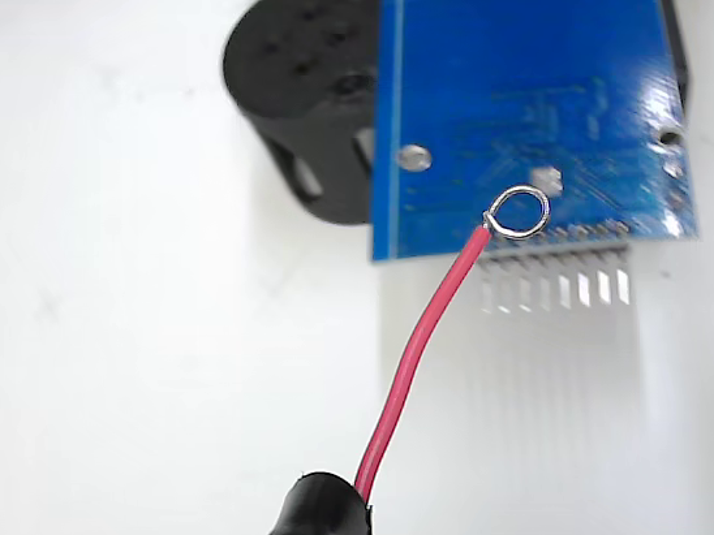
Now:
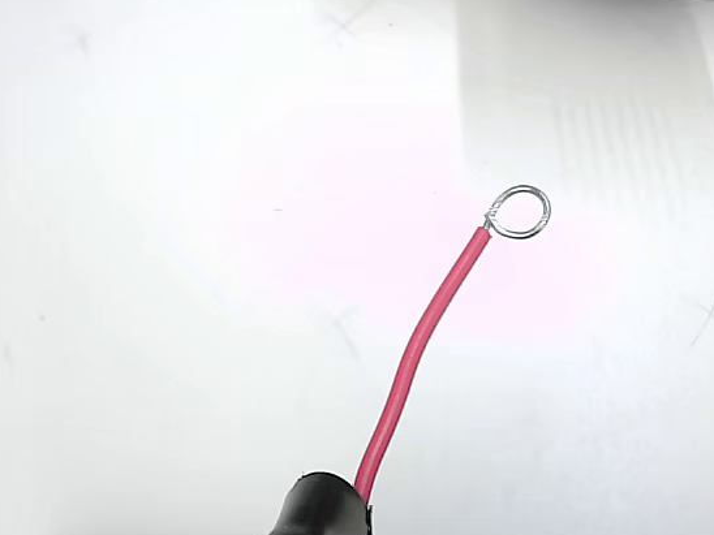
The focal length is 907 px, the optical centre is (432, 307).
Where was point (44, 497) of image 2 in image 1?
out of view
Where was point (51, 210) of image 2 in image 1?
[47, 491]
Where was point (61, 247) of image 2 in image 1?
[60, 529]
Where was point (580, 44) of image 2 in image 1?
[503, 291]
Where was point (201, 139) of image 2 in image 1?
[158, 426]
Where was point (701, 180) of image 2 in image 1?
[618, 444]
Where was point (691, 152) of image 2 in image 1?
[610, 413]
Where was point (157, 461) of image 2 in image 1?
out of view
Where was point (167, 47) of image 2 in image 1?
[120, 317]
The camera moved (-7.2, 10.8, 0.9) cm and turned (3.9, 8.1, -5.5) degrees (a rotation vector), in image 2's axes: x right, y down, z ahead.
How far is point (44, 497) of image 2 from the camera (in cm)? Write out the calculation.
Same point in image 1: out of view, so can't triangulate
Estimated depth: about 23.2 cm
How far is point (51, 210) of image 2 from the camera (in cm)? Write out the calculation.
Same point in image 1: (47, 491)
Lens distortion: too large to triangulate
Estimated depth: about 27.5 cm
